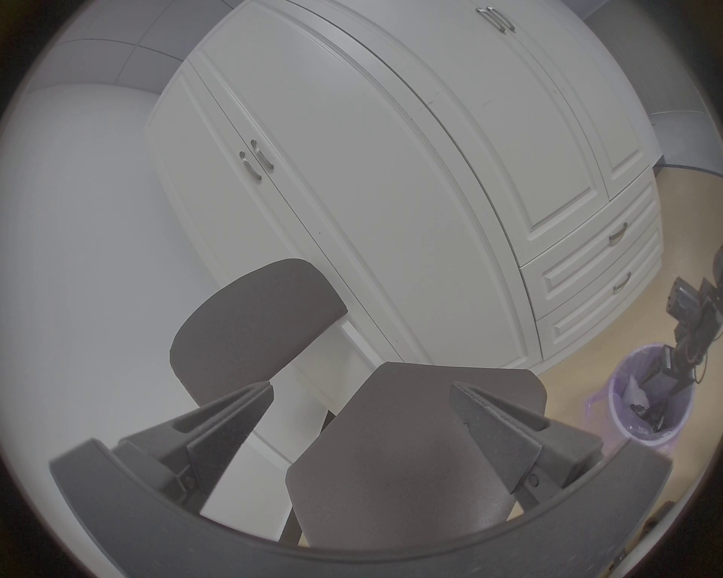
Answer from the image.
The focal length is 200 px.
Q1. does the spot at (443, 417) sit further than 60 cm away from the lens
A1. no

Q2. What's the 3D distance the spot at (267, 147) to the spot at (381, 335)?
A2. 59.4 cm

Q3. The spot at (538, 259): more than 30 cm from the lens or not?
A3. yes

Q4. Report the point-to-point distance between the spot at (538, 259) and the spot at (473, 317).
A4. 22.7 cm

